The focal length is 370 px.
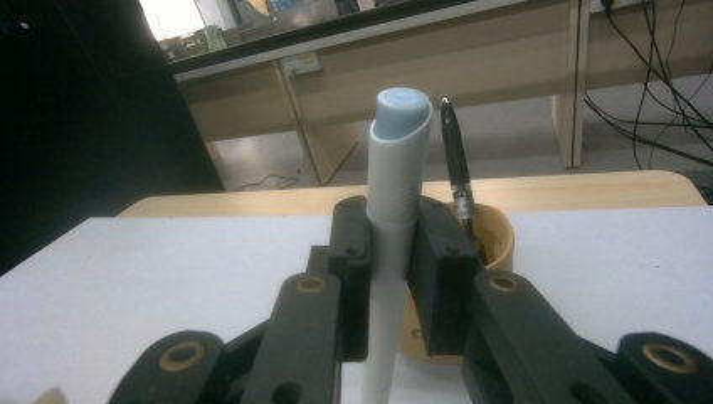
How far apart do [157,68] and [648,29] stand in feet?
5.498

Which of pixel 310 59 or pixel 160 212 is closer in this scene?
pixel 160 212

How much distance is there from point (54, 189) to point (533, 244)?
125.1 centimetres

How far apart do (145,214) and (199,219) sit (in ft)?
0.567

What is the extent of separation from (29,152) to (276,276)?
3.501ft

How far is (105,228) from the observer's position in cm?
55.1

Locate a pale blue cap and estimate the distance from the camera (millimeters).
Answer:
(396, 194), 84 millimeters

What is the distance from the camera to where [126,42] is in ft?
4.064

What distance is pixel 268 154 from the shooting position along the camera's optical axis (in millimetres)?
2576

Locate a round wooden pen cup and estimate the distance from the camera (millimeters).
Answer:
(495, 241), 218 millimeters

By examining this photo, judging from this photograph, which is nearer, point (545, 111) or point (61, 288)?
point (61, 288)

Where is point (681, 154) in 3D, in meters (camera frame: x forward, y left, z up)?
(1.413, -1.268, 0.188)

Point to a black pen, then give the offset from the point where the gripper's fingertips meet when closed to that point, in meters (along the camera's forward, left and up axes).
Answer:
[456,165], offset (0.107, -0.051, 0.028)

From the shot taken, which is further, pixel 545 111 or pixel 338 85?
pixel 545 111

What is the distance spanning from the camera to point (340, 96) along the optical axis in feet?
5.469

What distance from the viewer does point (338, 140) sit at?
6.925 feet

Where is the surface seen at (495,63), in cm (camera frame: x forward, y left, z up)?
(142.3, -54.4, 54.4)

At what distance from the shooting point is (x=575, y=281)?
0.831ft

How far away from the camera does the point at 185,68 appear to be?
4.367 feet

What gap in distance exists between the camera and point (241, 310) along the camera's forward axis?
319 millimetres
